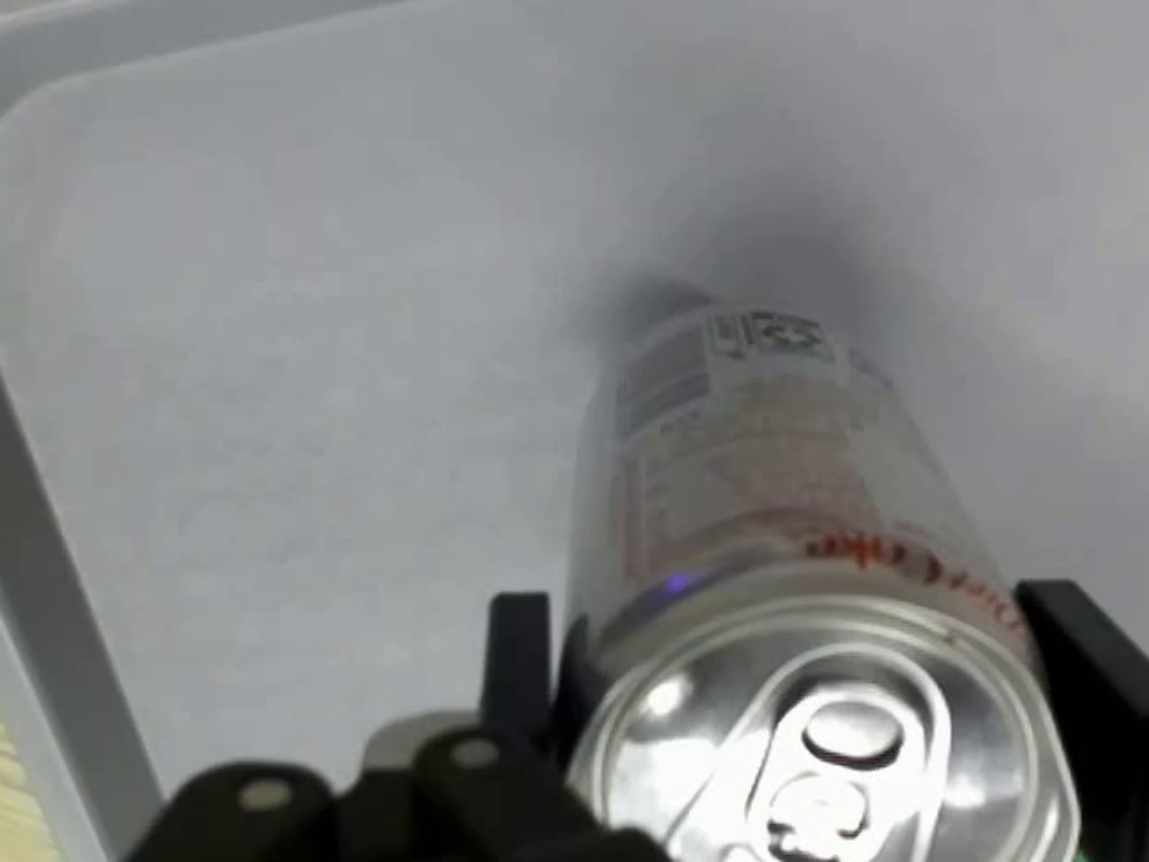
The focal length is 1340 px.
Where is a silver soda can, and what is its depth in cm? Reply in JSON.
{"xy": [825, 749], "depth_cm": 14.1}
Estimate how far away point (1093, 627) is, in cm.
15.2
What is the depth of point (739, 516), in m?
0.150
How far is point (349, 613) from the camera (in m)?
0.285
